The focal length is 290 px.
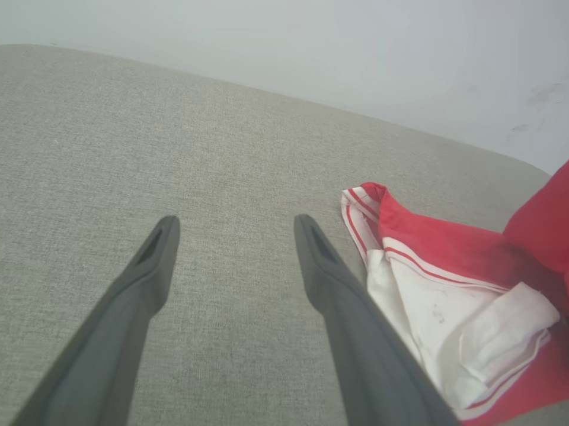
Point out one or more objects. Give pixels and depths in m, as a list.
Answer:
- garment (432, 255): 0.274 m

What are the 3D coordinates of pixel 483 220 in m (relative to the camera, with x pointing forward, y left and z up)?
(0.370, -0.236, -0.009)

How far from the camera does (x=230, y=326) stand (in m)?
0.186

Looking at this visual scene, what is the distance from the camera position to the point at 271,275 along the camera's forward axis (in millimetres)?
219

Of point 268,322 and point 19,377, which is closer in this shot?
point 19,377

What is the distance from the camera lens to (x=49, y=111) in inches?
10.02

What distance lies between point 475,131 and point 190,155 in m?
0.796

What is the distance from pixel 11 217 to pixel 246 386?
0.628 ft

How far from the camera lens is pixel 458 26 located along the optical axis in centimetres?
60.2

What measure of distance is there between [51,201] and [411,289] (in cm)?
27.4

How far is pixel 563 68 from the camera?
698 mm

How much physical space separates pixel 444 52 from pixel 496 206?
0.410 m

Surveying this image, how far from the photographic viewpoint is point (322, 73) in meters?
0.631

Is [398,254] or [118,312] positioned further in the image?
[398,254]

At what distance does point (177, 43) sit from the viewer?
0.542m

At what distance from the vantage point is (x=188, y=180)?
0.821 ft

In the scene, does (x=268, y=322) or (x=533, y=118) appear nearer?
(x=268, y=322)

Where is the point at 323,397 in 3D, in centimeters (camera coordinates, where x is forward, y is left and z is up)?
(18.5, -2.4, -11.4)
